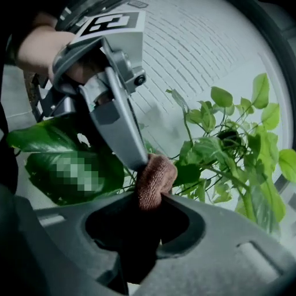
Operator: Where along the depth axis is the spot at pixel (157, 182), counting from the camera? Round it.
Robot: Approx. 0.08 meters
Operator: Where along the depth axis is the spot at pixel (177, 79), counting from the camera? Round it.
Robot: Approx. 0.50 meters
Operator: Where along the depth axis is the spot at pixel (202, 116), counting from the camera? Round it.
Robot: Approx. 0.40 meters
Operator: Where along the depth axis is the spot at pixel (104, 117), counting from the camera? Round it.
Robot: Approx. 0.06 meters
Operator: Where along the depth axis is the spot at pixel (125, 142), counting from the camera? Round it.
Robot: Approx. 0.07 meters
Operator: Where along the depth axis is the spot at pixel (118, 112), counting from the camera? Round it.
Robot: Approx. 0.06 meters
